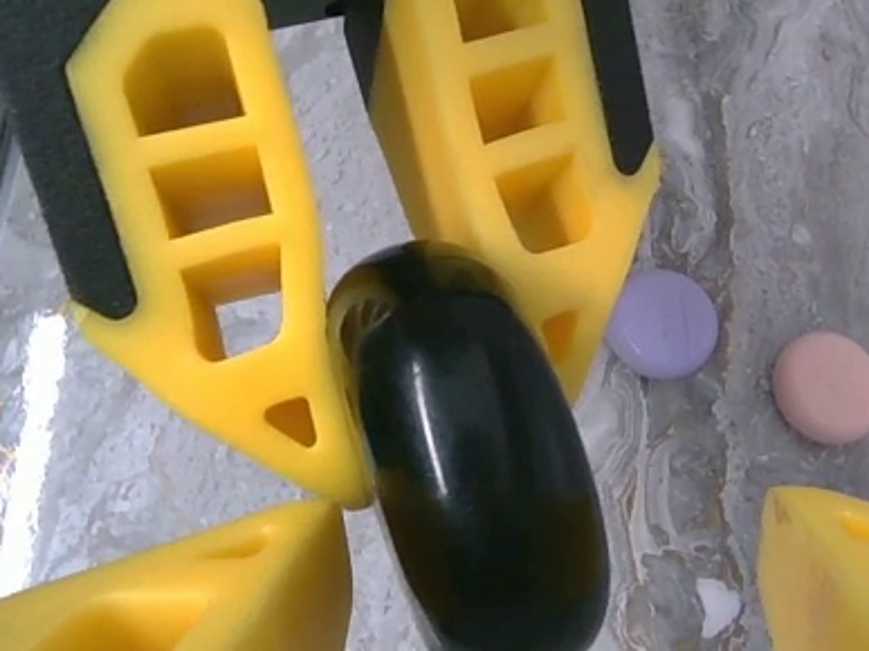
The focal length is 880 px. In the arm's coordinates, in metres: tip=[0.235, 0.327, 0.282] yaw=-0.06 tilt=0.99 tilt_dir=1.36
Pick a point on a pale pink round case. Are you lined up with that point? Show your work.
Pale pink round case: at (827, 387)
Going straight down, the gripper lands at: (554, 534)
Offset right in the image ≈ 0.175 m
Offset up in the image ≈ 0.104 m
Image right, in the arm's axes = (cos(yaw), sin(yaw)) = (cos(-0.06), sin(-0.06)) = (0.998, -0.060)
Image up, in the arm's axes = (-sin(yaw), cos(yaw)) = (0.060, 0.998)
Move = offset right * image right + offset up * image up = 0.175 * (0.998, -0.060) + 0.104 * (0.060, 0.998) = (0.181, 0.093) m
Goal = tip + move = (0.235, 0.327) + (0.181, 0.093) = (0.416, 0.420) m
Distance to move = sqrt(0.181^2 + 0.093^2) = 0.203 m
Lined up (within 0.02 m)? 0.203 >= 0.02, so no
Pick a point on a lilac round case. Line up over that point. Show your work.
Lilac round case: at (659, 324)
Going straight down, the gripper lands at: (554, 534)
Offset right in the image ≈ 0.100 m
Offset up in the image ≈ 0.128 m
Image right, in the arm's axes = (cos(yaw), sin(yaw)) = (cos(-0.06), sin(-0.06)) = (0.998, -0.060)
Image up, in the arm's axes = (-sin(yaw), cos(yaw)) = (0.060, 0.998)
Move = offset right * image right + offset up * image up = 0.100 * (0.998, -0.060) + 0.128 * (0.060, 0.998) = (0.107, 0.122) m
Goal = tip + move = (0.235, 0.327) + (0.107, 0.122) = (0.342, 0.449) m
Distance to move = sqrt(0.107^2 + 0.122^2) = 0.162 m
Lined up already (within 0.02 m)? 0.162 >= 0.02, so no
